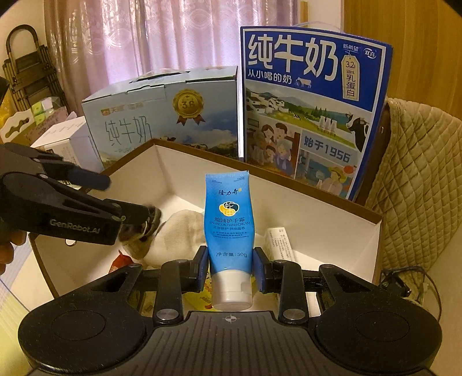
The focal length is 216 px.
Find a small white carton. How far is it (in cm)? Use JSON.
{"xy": [279, 244], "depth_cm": 26.1}
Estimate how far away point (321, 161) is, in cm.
31.0
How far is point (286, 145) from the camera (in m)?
0.34
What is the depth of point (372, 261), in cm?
16.7
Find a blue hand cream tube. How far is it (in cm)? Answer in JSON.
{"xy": [229, 220], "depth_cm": 16.1}
